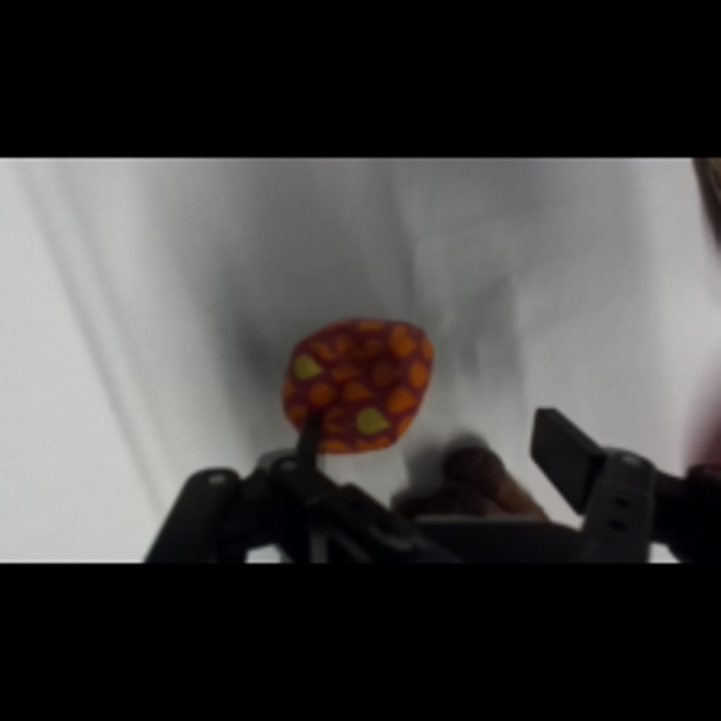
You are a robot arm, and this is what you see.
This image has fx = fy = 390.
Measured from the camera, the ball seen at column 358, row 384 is 15.9 centimetres away.
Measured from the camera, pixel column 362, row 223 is 19.1 centimetres away.
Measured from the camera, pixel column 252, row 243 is 18.9 centimetres away.
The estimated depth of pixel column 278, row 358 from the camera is 20.0 centimetres.
